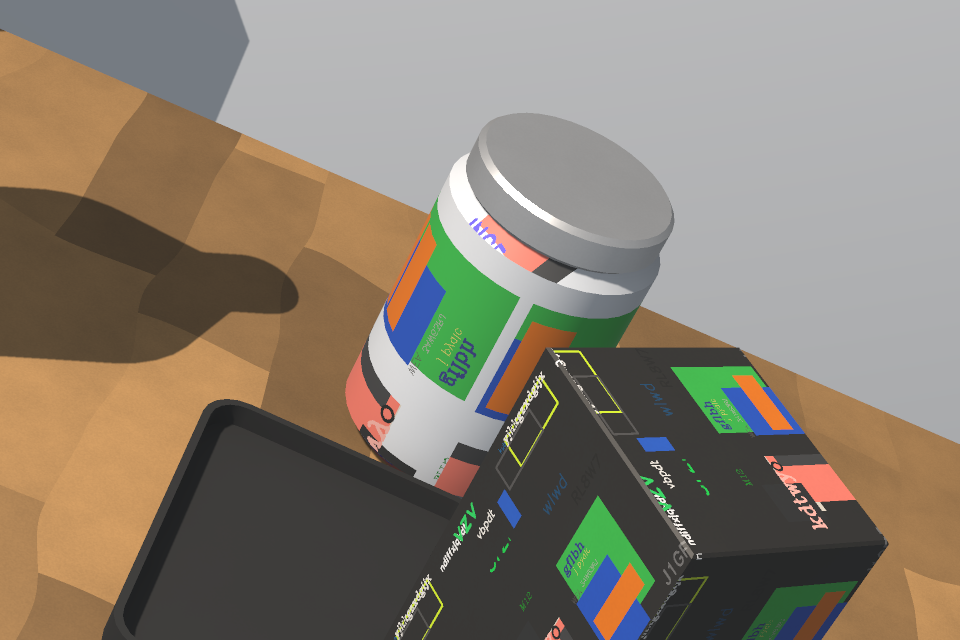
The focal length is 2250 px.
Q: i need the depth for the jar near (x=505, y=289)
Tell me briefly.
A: I'd estimate 76.5 centimetres.
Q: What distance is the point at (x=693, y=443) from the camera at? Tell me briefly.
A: 55.9 centimetres, roughly.
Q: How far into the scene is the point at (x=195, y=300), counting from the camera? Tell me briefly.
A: 85.2 centimetres, roughly.
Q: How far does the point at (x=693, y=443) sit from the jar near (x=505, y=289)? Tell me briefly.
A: Straight line: 21.6 centimetres.
